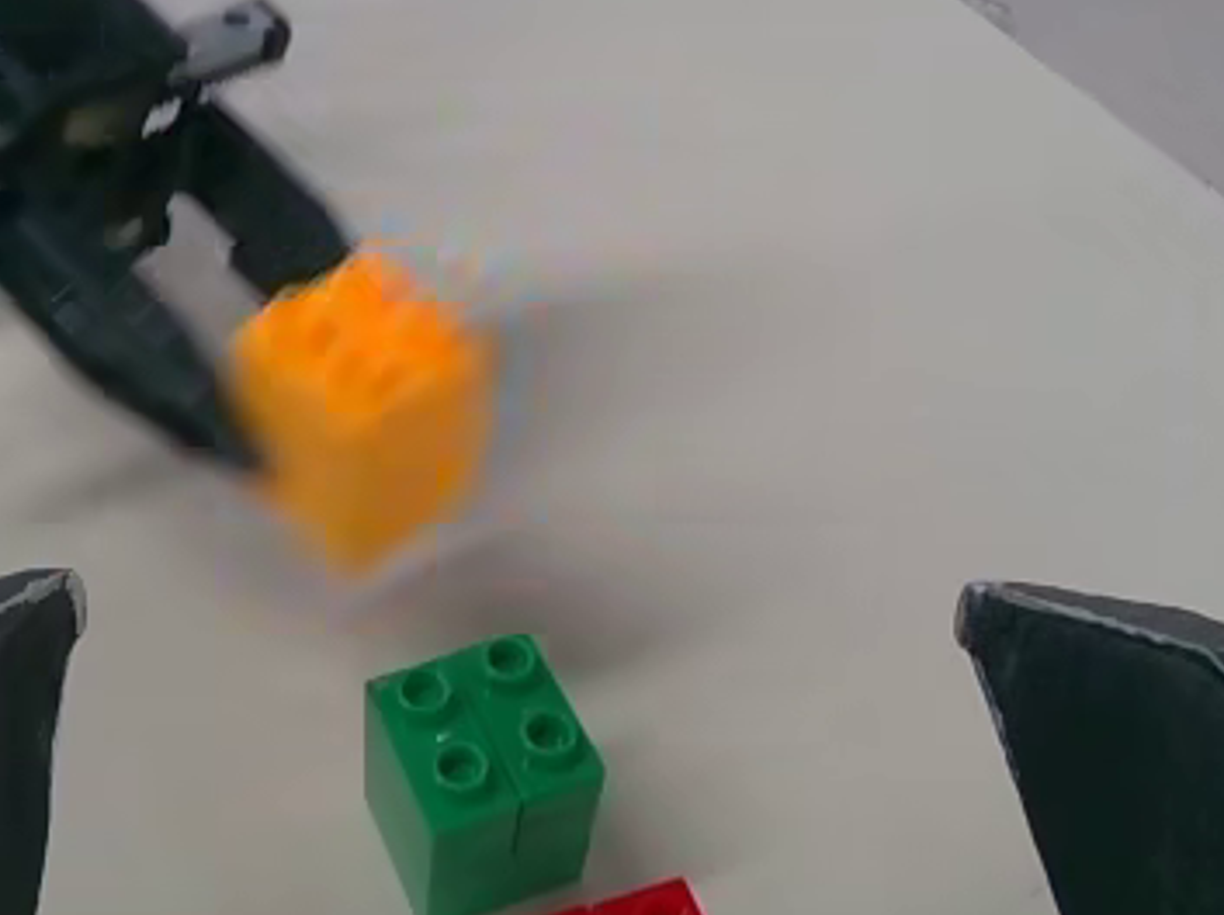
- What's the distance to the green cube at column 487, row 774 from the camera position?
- That's 21.5 cm.
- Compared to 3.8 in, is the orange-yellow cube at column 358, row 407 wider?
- no
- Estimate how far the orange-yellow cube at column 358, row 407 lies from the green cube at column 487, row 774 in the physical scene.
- roughly 6.2 cm
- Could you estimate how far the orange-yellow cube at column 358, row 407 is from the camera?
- The orange-yellow cube at column 358, row 407 sits about 22.3 cm away.
